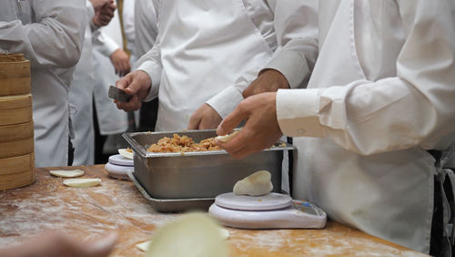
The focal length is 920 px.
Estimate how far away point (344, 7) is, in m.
1.739
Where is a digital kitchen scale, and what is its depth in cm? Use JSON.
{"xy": [266, 212], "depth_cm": 168.9}
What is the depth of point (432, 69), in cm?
157.1
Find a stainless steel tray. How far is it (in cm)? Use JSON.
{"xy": [197, 168], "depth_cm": 181.2}
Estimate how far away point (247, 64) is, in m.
2.389
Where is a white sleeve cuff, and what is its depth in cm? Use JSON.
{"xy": [299, 113], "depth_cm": 166.8}
